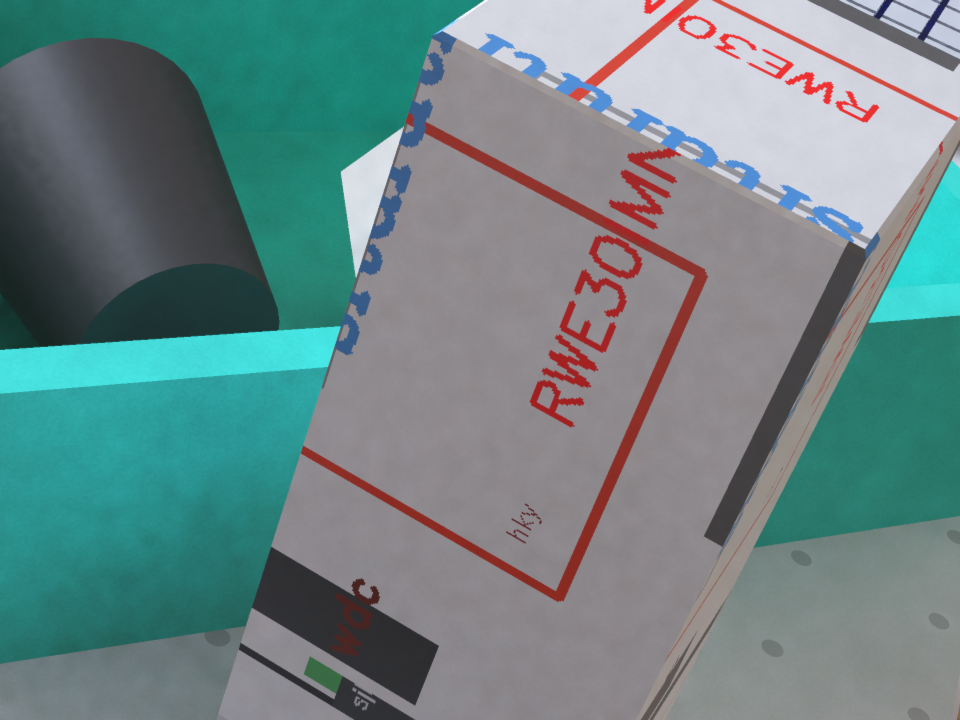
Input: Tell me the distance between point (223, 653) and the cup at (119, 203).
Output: approximately 10.2 cm
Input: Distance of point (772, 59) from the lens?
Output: approximately 28.3 cm
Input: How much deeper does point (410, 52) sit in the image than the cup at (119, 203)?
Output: approximately 16.3 cm
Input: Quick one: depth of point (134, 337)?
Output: approximately 43.8 cm
